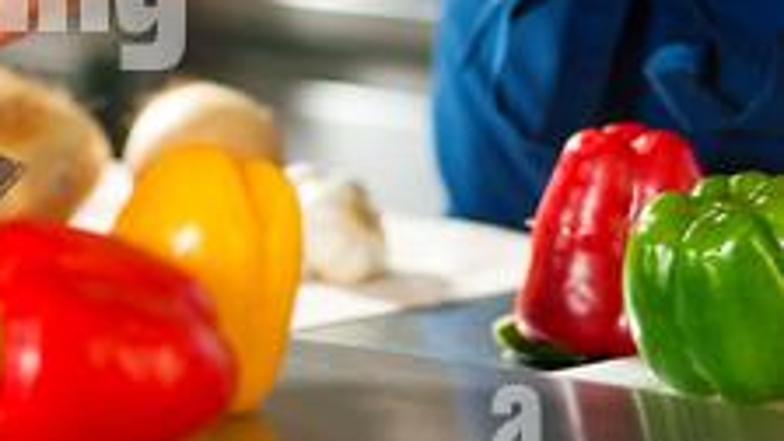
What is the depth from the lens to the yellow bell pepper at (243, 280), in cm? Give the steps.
Edges: (142, 166), (279, 372)
Real size parallel to the image plane ≈ 7.5 cm
Size in pixels = √((279 - 142)² + (372 - 166)²) = 247 px
Focal length ≈ 4280 px
Distance from the camera = focal length × real size / size in pixels = 4280 × 7.5 / 247 = 130.0 cm
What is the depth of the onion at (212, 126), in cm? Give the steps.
Edges: (123, 149), (282, 136)
Real size parallel to the image plane ≈ 7.0 cm
Size in pixels = √((282 - 123)² + (149 - 136)²) = 160 px
Distance from the camera = focal length × real size / size in pixels = 4280 × 7.0 / 160 = 187.2 cm
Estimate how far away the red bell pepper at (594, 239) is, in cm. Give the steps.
Edges: (641, 123), (549, 366)
Real size parallel to the image plane ≈ 9.4 cm
Size in pixels = √((641 - 549)² + (366 - 123)²) = 260 px
Distance from the camera = focal length × real size / size in pixels = 4280 × 9.4 / 260 = 154.7 cm
